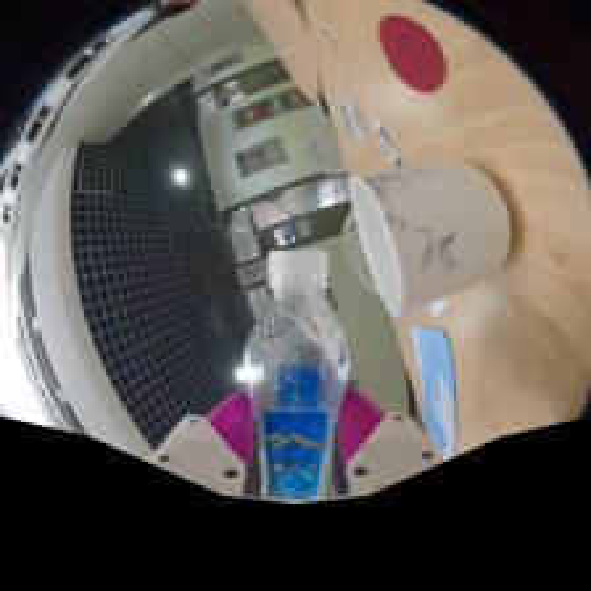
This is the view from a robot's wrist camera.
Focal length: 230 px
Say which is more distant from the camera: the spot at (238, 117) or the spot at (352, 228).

spot at (238, 117)

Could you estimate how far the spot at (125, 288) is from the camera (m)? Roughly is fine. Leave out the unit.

1.6

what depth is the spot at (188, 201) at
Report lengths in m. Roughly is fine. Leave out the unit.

3.0

